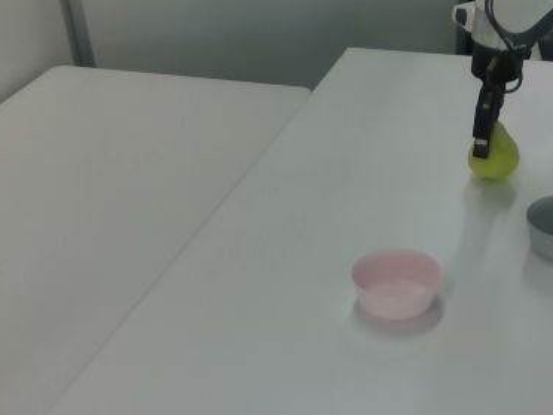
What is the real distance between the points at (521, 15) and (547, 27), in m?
0.036
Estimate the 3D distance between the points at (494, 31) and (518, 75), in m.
0.086
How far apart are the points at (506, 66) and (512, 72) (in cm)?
1.5
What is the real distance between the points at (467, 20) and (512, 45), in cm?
8.2
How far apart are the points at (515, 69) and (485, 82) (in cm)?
4.5
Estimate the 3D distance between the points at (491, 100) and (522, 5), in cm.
22.1
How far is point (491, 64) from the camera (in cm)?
129.9
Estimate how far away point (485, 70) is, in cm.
130.8
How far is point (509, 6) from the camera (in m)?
1.125
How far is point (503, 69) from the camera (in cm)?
129.9
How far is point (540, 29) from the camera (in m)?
1.125
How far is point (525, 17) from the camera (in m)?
1.118
